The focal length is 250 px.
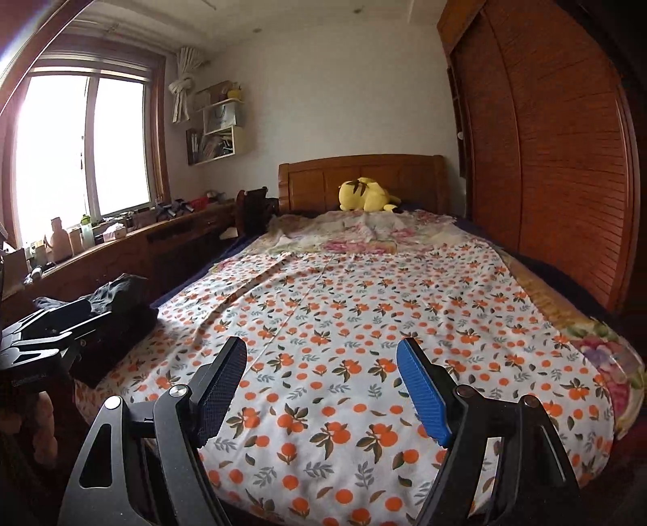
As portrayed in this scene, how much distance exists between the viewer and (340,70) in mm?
1666

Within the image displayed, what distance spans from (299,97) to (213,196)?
125.5cm

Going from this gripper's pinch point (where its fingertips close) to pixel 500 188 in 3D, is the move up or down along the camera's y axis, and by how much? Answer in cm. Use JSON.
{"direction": "up", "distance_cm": 50.2}

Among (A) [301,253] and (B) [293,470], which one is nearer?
(B) [293,470]

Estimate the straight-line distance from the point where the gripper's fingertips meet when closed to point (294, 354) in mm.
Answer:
388

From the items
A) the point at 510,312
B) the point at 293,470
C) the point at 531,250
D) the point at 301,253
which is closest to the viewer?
the point at 293,470

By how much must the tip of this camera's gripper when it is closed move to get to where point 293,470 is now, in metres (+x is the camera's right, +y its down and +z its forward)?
(-0.037, 0.210, 0.115)

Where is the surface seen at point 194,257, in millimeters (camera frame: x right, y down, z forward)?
(-897, -132, 1594)

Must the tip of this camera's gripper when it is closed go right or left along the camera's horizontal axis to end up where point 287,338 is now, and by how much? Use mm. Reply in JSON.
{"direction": "left", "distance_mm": 80}

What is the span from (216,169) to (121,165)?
103.5 cm

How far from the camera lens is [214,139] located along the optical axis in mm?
1883

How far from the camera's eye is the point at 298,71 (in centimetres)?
171.8

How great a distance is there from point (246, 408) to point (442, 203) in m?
2.047

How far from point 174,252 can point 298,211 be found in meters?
1.087

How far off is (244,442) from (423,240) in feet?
3.911

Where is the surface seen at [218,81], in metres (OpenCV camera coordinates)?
(-1.064, -2.002, 1.799)

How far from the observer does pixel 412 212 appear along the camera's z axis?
1.749 m

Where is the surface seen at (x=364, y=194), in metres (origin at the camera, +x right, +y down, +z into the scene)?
(0.318, -0.608, 1.763)

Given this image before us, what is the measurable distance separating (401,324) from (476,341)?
0.613 feet

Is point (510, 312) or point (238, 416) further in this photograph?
point (510, 312)

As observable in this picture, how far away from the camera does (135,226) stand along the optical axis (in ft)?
4.344

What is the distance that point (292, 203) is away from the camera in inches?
81.74

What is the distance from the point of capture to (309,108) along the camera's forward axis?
6.067 ft

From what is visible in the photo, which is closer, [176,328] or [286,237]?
[176,328]

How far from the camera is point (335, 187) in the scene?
1977 mm

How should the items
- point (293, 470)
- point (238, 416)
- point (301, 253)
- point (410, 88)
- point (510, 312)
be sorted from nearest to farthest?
point (293, 470)
point (238, 416)
point (510, 312)
point (301, 253)
point (410, 88)

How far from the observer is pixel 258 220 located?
5.418 ft
